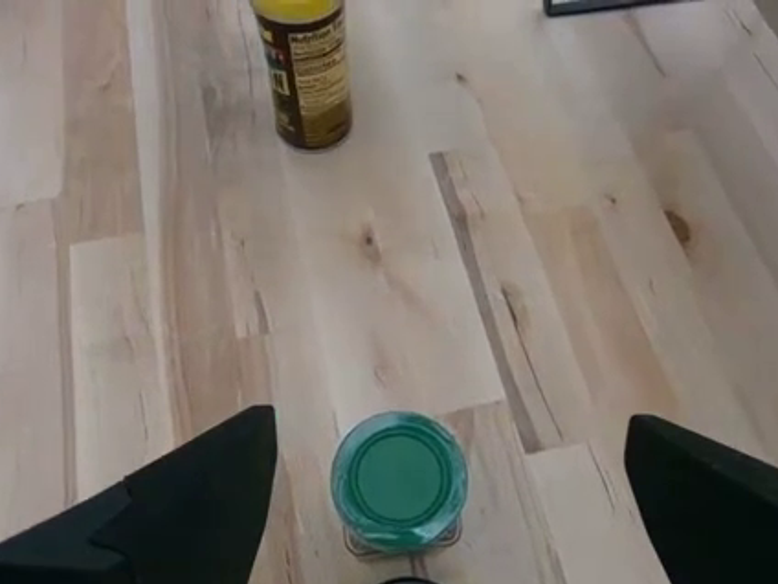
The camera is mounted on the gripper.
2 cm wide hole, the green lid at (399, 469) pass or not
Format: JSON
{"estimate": false}
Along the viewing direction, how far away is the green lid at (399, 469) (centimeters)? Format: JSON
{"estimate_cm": 19.6}
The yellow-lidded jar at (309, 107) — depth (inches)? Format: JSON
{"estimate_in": 13.5}
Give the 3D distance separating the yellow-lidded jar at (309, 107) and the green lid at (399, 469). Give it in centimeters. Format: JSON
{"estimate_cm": 23.4}
